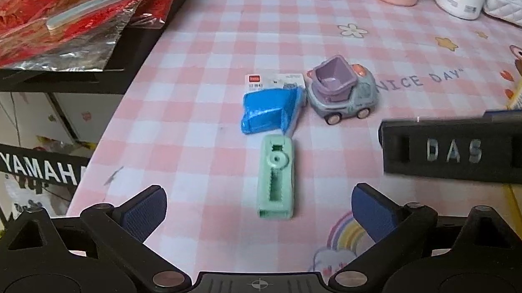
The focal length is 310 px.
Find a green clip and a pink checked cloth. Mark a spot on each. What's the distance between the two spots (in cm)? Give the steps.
Green clip: at (275, 179), depth ≈ 21.2 cm
Pink checked cloth: at (173, 133), depth ≈ 25.9 cm
Offset across the image ≈ 9.0 cm
Depth offset = 25.9 - 21.2 = 4.7 cm
Total distance = √(offset across the image² + depth offset²) = √(9.0² + 4.7²) = 10.2 cm
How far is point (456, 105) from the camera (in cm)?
28.6
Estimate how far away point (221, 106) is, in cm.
28.1
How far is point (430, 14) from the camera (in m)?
0.436
